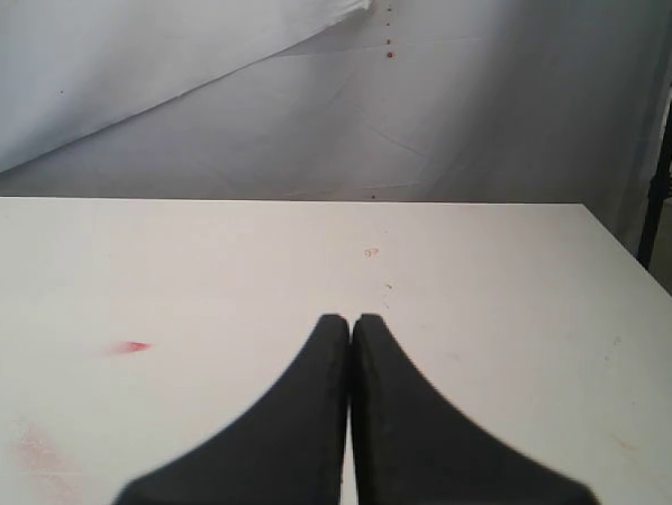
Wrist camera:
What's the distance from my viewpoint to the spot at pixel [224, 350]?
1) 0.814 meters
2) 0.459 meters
2)
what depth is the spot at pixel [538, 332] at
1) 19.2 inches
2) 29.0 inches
1)
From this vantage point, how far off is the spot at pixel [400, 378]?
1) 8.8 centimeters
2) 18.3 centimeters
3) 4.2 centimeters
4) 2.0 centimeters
1)
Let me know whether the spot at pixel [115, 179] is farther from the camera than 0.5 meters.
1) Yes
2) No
1)
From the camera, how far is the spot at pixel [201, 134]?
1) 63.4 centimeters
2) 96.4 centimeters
2)
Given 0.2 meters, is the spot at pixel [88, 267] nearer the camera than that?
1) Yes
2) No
2)
